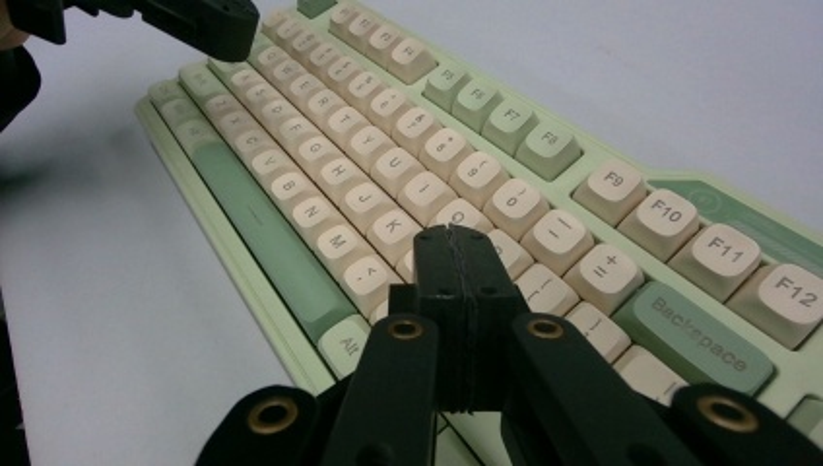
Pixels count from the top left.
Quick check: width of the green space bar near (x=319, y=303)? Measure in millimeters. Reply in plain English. The breadth of the green space bar near (x=319, y=303) is about 17 mm.
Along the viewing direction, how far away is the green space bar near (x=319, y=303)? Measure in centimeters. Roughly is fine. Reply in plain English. From the viewpoint of this photo, the green space bar near (x=319, y=303) is 14 cm away.
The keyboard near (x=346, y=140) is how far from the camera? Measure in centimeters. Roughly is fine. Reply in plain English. From where the picture was taken, the keyboard near (x=346, y=140) is about 19 cm away.
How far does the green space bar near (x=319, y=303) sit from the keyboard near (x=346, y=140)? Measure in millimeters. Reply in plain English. Measured point to point, the keyboard near (x=346, y=140) and the green space bar near (x=319, y=303) are 78 mm apart.
